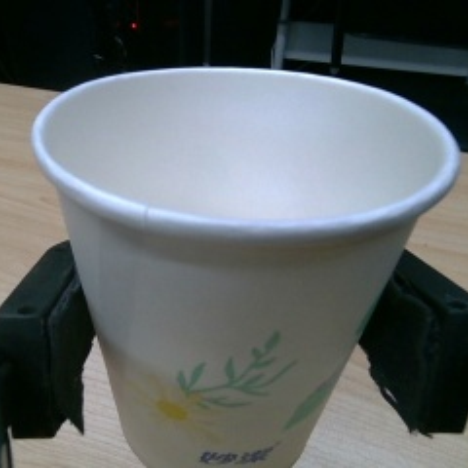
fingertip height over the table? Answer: 105 millimetres
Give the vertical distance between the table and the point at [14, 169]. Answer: 0 millimetres
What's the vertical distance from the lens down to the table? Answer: 182 millimetres
